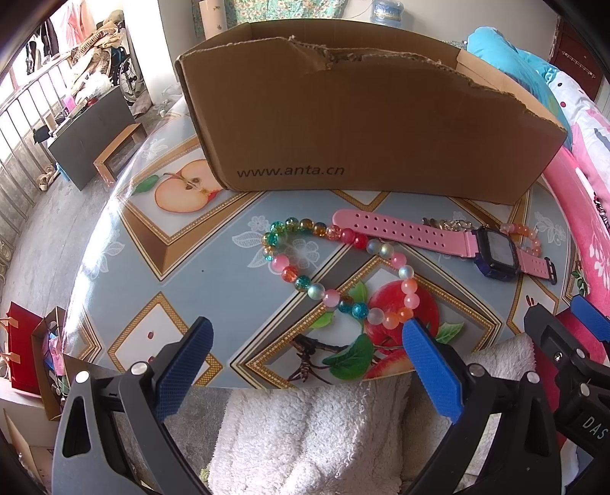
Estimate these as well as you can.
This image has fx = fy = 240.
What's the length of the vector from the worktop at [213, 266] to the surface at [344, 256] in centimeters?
8.7 cm
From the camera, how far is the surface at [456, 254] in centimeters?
14.5 cm
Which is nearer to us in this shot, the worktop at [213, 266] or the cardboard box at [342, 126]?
the cardboard box
